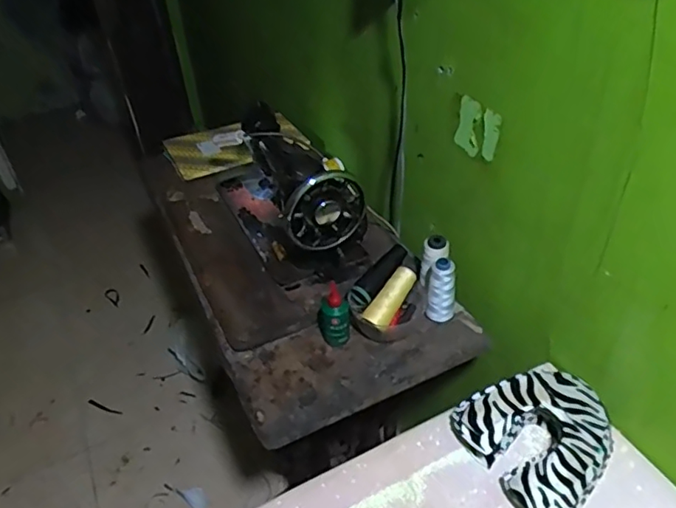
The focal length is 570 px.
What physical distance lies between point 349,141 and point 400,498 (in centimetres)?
87.9

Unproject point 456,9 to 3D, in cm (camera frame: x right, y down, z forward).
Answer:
(17.0, -35.1, 82.3)

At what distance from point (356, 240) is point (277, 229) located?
7.88 inches

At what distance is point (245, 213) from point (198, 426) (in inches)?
32.82

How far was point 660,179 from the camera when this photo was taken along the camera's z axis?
1.944ft

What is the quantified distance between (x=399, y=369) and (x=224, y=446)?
0.965m

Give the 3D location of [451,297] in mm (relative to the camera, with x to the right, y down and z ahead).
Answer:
(183, 71, 926)

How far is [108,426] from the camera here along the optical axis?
1.742 meters

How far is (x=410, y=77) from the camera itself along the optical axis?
942 mm

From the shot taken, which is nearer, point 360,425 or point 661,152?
point 661,152

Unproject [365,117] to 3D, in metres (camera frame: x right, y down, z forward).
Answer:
(0.060, -0.297, 1.245)

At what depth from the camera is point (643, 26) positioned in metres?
0.551

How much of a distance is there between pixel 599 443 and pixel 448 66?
569mm

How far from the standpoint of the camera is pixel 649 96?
1.876ft

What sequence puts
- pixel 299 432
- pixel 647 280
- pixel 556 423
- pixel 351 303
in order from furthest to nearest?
pixel 351 303 → pixel 299 432 → pixel 556 423 → pixel 647 280

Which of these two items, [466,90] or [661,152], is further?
[466,90]

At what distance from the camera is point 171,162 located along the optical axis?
1375mm

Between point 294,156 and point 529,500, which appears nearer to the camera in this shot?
point 529,500

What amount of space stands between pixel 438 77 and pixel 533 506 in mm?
619

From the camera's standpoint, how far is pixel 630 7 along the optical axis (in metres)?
0.559

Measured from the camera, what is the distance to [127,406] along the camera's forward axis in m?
1.804

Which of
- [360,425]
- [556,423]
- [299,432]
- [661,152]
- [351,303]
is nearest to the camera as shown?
[661,152]

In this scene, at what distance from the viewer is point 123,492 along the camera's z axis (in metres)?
1.576
